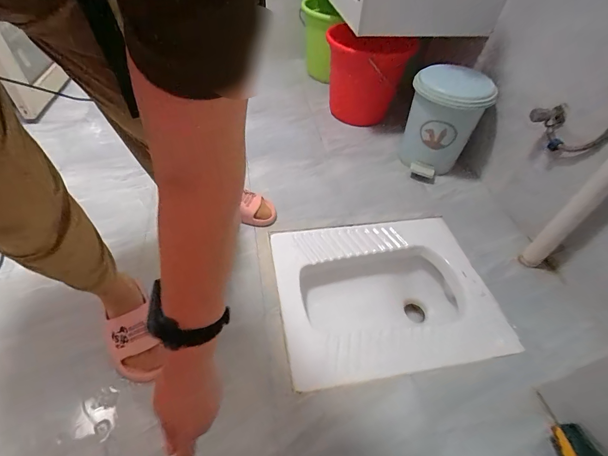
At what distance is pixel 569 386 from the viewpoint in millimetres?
634

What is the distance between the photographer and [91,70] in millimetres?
461

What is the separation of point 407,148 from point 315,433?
93.9 centimetres

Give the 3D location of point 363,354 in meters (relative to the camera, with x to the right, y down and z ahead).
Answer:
(0.134, 0.286, 0.733)

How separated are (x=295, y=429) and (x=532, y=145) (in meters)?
0.953

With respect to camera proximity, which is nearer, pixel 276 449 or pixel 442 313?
pixel 276 449

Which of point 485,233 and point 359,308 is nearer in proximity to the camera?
point 359,308

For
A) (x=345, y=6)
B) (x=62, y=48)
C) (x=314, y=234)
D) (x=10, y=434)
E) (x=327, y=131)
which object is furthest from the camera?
(x=327, y=131)

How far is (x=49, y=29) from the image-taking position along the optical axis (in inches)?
16.59

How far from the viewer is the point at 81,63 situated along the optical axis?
1.493 feet

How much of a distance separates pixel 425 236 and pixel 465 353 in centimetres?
34.8

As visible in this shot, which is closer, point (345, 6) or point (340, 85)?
point (345, 6)

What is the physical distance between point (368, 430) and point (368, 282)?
34.4 centimetres

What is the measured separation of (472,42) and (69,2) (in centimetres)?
113.3

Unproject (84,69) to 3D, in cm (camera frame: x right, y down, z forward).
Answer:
(-31.4, -22.8, 46.3)

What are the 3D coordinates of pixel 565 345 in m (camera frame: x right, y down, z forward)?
(0.746, 0.336, 0.923)

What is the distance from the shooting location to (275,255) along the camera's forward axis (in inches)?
34.28

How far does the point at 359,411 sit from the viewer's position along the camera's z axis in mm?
656

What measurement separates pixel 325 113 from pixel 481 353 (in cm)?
105.1

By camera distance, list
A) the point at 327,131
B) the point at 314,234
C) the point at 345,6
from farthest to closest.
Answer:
the point at 327,131 > the point at 345,6 > the point at 314,234

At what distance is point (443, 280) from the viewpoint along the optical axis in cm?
93.4

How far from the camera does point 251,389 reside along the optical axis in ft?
2.228

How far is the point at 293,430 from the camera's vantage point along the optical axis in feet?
2.070
